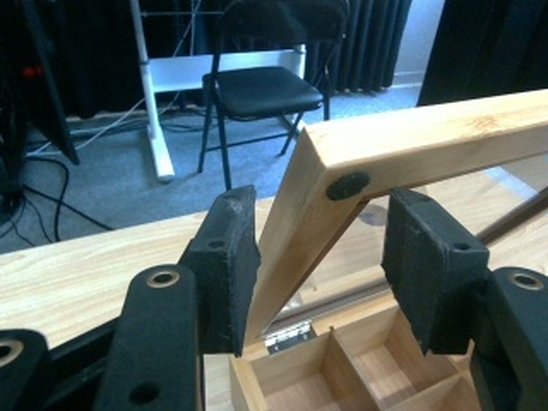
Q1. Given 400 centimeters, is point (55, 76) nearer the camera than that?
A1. yes

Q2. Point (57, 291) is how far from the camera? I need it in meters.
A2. about 0.395 meters

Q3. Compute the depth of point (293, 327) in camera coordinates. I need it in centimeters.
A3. about 28.5 centimeters

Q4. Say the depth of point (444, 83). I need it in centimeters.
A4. about 138.3 centimeters

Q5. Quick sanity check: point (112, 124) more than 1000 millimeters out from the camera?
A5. yes

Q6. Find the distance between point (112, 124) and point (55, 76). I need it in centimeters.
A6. about 32.6 centimeters

